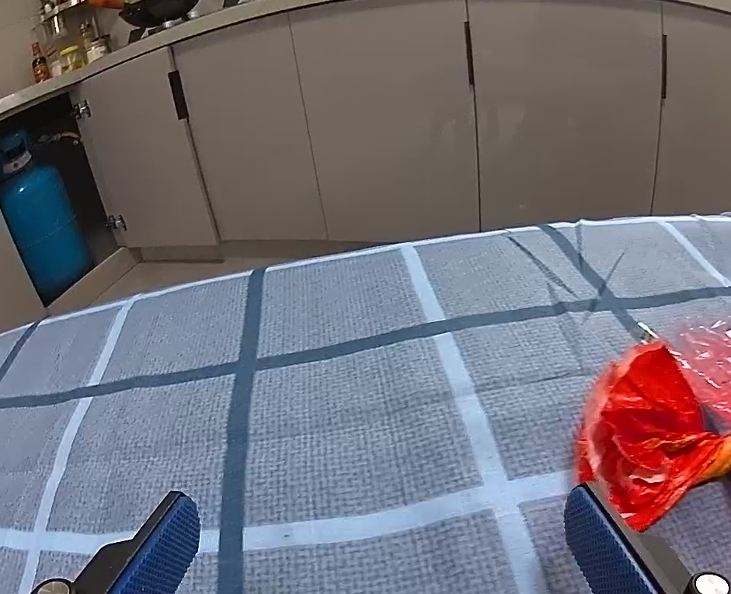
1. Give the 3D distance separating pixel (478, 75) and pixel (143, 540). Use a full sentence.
The direct distance between pixel (478, 75) and pixel (143, 540) works out to 107.8 cm.
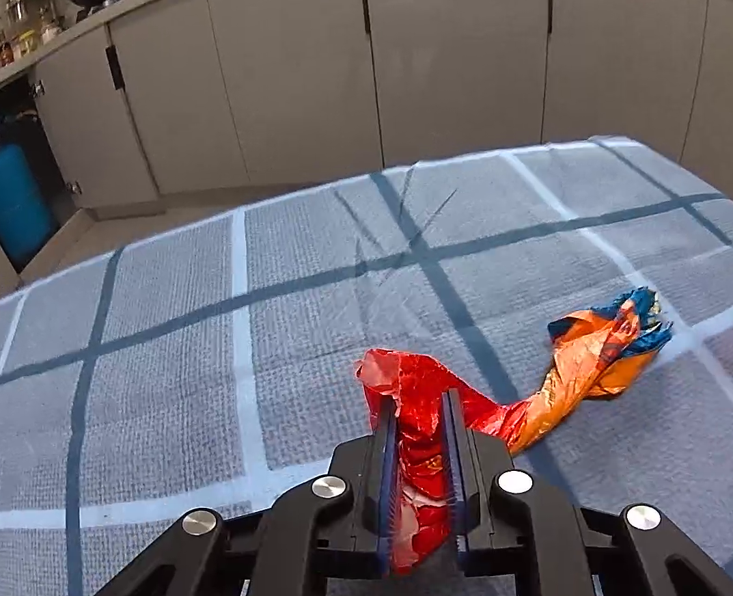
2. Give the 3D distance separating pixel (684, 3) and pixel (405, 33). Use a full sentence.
The direct distance between pixel (684, 3) and pixel (405, 33) works out to 70.1 cm.
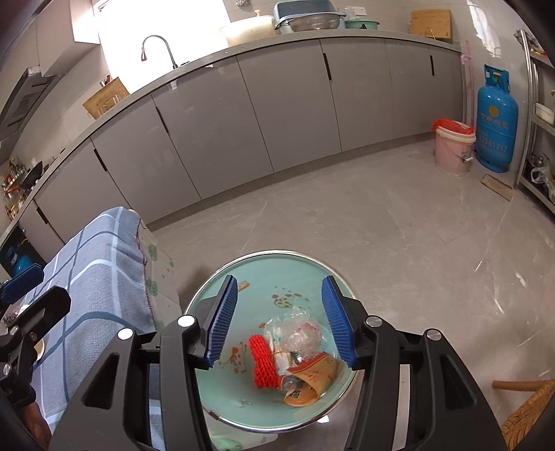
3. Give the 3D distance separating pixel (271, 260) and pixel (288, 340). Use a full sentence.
The direct distance between pixel (271, 260) and pixel (288, 340) works out to 16.5 cm.
